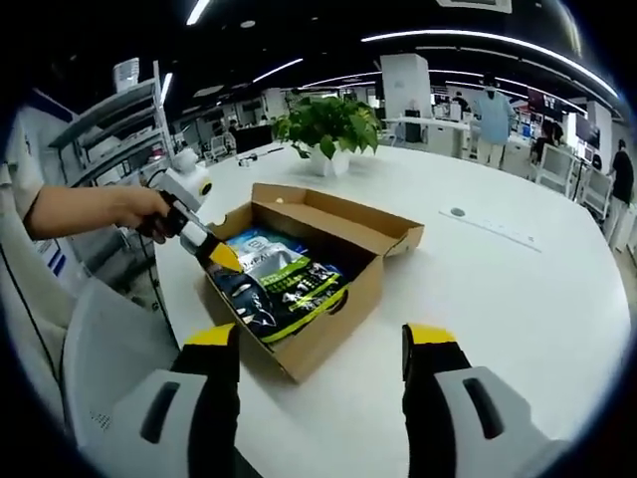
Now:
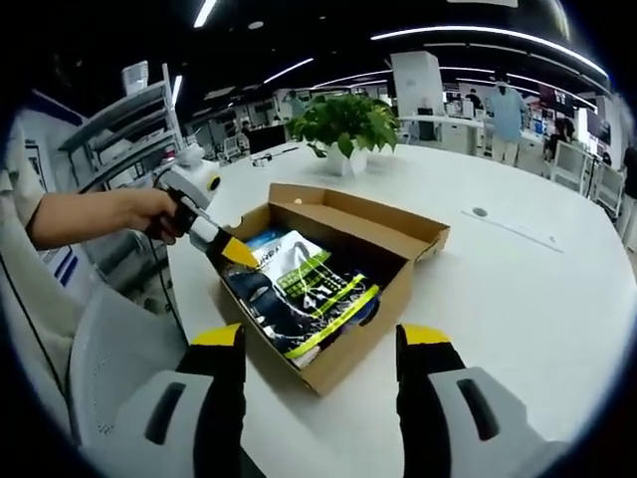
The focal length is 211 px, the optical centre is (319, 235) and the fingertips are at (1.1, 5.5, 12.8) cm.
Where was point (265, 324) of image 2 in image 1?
[245, 314]
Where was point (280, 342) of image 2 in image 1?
[256, 327]
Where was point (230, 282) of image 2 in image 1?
[215, 278]
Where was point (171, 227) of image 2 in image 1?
[163, 227]
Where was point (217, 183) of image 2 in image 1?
[209, 189]
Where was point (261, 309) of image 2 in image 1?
[242, 302]
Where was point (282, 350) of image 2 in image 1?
[259, 335]
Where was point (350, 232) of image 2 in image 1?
[328, 230]
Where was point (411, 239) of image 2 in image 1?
[385, 237]
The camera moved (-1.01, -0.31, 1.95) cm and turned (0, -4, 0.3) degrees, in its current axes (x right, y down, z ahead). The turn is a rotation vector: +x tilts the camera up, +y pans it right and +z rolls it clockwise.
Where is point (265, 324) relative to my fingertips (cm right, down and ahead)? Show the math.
Same point in image 1: (245, 314)
Lens distortion: small
Without the rotation = (245, 314) rotated by (0, 4, -0.3) degrees = (262, 313)
Parallax in y = 313 - 324 = -11 px
Pixels from centre = 313 - 235 = 78 px
Depth = (focal length · move down - pixels from centre · move ahead) / parallax = (211 · (-0.31) - 78 · 1.95) / (-11) = (-65.41 - 152.1) / (-11) = -217.51 / (-11) = 19.8 cm
Right of the camera ≈ -5.5 cm
Down from the camera ≈ 9.1 cm
Offset = (right, down, depth) - fingertips = (-5.5, 9.1, 19.8) - (1.1, 5.5, 12.8) = (-6.6, 3.6, 7.0) cm
Between the fingers? no
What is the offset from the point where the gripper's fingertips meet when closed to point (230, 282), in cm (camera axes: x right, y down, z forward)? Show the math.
Same point in image 1: (215, 278)
Lens distortion: small
Without the rotation = (215, 278) rotated by (0, 4, -0.3) degrees = (233, 277)
Parallax in y = 277 - 282 = -5 px, too small to triangulate
Depth ≈ 24.6 cm
Right of the camera ≈ -11.3 cm
Down from the camera ≈ 5.9 cm
Offset = (right, down, depth) - fingertips = (-11.3, 5.9, 24.6) - (1.1, 5.5, 12.8) = (-12.4, 0.4, 11.8) cm
Between the fingers? no
